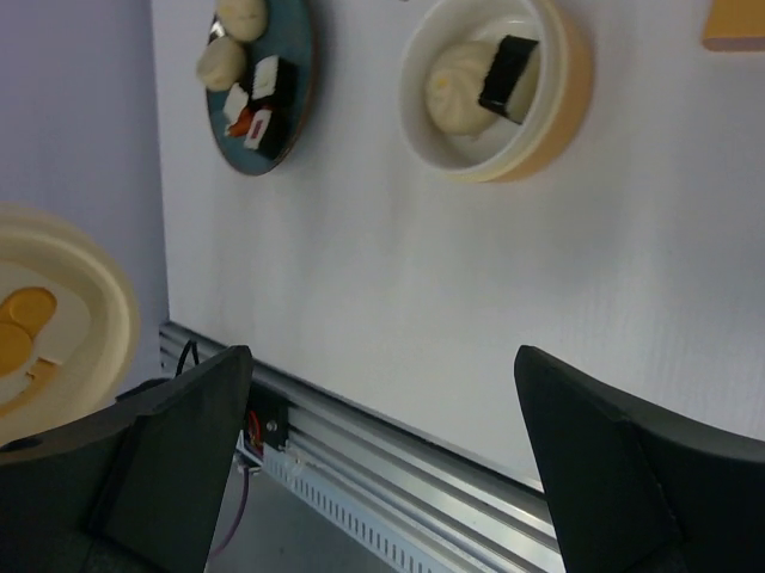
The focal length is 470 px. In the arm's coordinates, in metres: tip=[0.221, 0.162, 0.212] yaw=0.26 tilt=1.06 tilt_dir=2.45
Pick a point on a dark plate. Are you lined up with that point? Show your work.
Dark plate: pixel (291, 32)
Going straight down, the gripper lands at: (616, 303)
Error right in the picture ≈ -0.303 m
Error up in the picture ≈ 0.253 m
Picture right, in the arm's axes = (cos(yaw), sin(yaw)) = (cos(0.26), sin(0.26)) = (0.966, 0.257)
Picture up, in the arm's axes = (-sin(yaw), cos(yaw)) = (-0.257, 0.966)
Move = error right × picture right + error up × picture up = -0.303 × (0.966, 0.257) + 0.253 × (-0.257, 0.966) = (-0.358, 0.167) m
Target = tip + move = (0.221, 0.162) + (-0.358, 0.167) = (-0.137, 0.329) m
Distance to move = √((-0.358)² + 0.167²) = 0.395 m
Lined up (within 0.02 m)? 0.395 ≥ 0.02, so no
